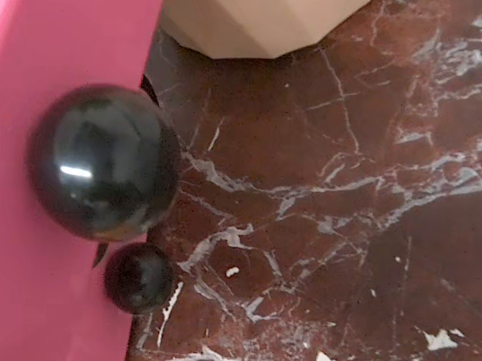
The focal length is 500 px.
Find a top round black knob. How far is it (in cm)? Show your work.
Position in the image: (105, 157)
Opposite edges: (27, 163), (178, 163)
Size in the image = 178 − 27 = 151 px
Physical size ≈ 3.1 cm
Depth = focal length × physical size ÷ size in the image = 500 × 3.1 ÷ 151 = 10.3 cm
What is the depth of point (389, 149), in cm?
24.8
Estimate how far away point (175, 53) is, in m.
0.30
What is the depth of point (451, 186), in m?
0.23
